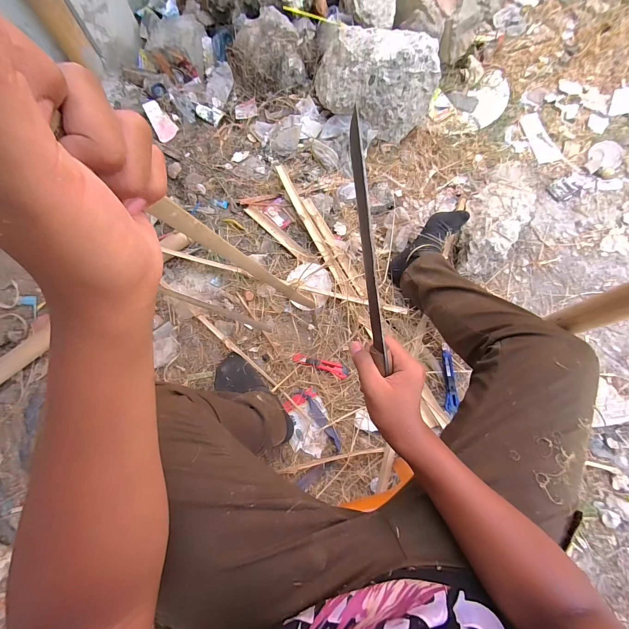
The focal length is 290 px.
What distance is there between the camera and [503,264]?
2.700ft

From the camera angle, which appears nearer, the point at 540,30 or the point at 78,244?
the point at 78,244

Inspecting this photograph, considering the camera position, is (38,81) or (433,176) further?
(433,176)

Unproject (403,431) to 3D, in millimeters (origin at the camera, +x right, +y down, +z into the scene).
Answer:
(100, 131, 330)

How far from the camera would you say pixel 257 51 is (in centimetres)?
88.8

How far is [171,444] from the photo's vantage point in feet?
0.87

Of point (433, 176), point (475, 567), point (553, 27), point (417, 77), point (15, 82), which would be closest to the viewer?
point (15, 82)

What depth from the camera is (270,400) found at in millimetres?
611

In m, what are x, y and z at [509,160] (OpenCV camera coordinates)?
(0.604, -0.476, 0.912)

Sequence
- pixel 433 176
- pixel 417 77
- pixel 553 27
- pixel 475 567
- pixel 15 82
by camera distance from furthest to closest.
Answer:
pixel 553 27
pixel 433 176
pixel 417 77
pixel 475 567
pixel 15 82

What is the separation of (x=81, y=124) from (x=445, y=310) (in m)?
0.60

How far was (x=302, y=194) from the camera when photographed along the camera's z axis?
863 mm

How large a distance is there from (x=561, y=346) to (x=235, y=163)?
93.2 cm

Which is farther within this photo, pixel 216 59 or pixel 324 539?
pixel 216 59

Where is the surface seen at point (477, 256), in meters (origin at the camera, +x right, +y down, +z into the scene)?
(0.422, -0.150, 0.763)

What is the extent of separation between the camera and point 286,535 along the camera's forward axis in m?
0.30

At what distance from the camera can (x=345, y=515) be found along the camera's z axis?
0.38 m

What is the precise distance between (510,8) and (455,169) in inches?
26.63

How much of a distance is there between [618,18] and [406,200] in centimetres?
101.8

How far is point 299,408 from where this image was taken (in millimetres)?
693

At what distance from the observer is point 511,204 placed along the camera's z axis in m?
0.78

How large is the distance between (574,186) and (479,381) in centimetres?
84.1

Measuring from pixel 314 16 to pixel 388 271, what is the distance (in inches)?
33.36
